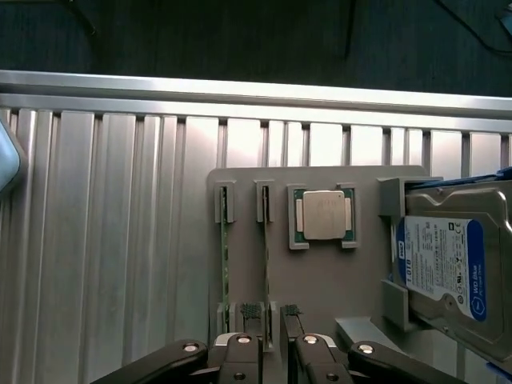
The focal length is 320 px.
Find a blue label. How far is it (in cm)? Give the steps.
Position in the image: (475, 231)
Edge pixels: (474, 220), (479, 320)
Span in the image = √((479 − 474)² + (320 − 220)²) = 100 px
True span ≈ 5.7 cm
Distance = focal length × true span / span in the image = 320 × 5.7 / 100 = 18.2 cm
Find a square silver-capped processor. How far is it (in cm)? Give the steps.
Position in the image: (322, 206)
Edge pixels: (324, 190), (324, 239)
Span in the image = 239 − 190 = 49 px
True span ≈ 4.3 cm
Distance = focal length × true span / span in the image = 320 × 4.3 / 49 = 28.1 cm
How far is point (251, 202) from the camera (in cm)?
29.1
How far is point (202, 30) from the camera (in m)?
1.156
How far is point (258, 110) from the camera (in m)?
0.305
